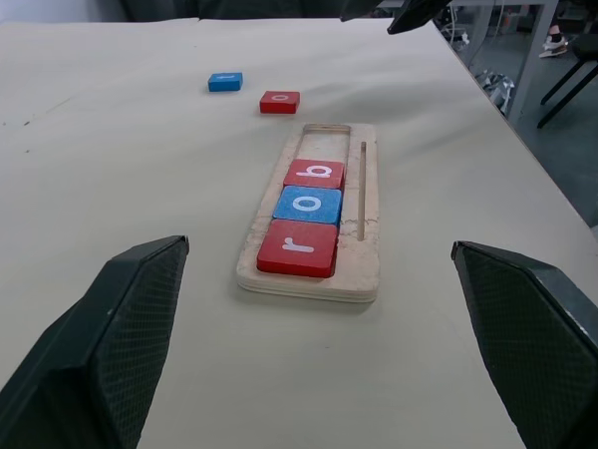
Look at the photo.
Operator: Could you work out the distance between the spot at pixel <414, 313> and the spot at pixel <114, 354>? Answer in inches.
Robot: 4.8 in
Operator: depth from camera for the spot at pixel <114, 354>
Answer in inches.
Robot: 2.4 in
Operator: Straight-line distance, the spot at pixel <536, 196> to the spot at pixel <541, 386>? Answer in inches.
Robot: 7.0 in
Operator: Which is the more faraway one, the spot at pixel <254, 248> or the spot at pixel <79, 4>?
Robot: the spot at pixel <79, 4>
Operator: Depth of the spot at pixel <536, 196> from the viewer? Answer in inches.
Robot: 8.5 in
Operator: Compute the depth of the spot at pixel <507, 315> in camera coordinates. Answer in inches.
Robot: 3.0 in
